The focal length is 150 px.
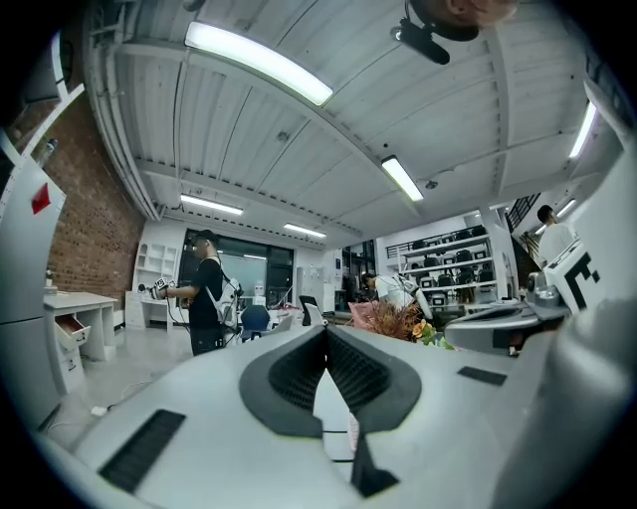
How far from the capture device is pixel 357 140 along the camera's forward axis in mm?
1572

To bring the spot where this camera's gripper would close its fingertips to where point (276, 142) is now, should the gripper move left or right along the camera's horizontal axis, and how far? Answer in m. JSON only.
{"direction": "left", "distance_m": 0.603}

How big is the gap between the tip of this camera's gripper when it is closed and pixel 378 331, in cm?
54.4

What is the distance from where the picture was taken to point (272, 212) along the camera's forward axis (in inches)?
133.83

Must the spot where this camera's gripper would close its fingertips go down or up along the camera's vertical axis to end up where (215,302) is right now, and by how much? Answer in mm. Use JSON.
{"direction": "down", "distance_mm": 330}

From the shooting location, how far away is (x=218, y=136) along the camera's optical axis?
4.619 feet

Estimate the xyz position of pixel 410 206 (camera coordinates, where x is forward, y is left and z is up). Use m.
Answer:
(2.794, -1.834, 0.959)

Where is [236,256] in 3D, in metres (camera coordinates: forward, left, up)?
(4.037, 2.507, -0.139)

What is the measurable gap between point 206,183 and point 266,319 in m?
2.457

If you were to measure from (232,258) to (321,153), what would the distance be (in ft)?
12.096

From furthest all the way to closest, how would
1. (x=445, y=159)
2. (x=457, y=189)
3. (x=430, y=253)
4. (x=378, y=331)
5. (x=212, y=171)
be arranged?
(x=430, y=253), (x=457, y=189), (x=212, y=171), (x=445, y=159), (x=378, y=331)

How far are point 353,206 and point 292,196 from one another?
1.339 metres

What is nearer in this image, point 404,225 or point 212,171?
point 212,171

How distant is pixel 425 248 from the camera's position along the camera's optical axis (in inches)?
113.27

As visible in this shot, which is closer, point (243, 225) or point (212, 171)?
point (212, 171)

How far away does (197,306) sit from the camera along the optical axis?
35.68 inches

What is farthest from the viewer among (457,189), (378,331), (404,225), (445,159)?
(404,225)

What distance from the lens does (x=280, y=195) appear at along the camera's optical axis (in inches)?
109.22

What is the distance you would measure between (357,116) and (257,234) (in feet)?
12.743

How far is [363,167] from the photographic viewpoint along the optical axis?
2079 mm

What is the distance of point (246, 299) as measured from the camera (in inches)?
158.11

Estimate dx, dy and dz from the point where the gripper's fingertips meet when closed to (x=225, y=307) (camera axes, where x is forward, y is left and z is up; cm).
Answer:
(88.9, 75.1, -37.4)

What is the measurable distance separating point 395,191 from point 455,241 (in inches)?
65.33

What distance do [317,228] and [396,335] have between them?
377.1cm

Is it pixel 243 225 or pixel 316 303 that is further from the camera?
pixel 243 225

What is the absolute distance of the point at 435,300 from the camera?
2.689 meters

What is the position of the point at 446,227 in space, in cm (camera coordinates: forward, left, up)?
(487.0, -486.0, 98.6)
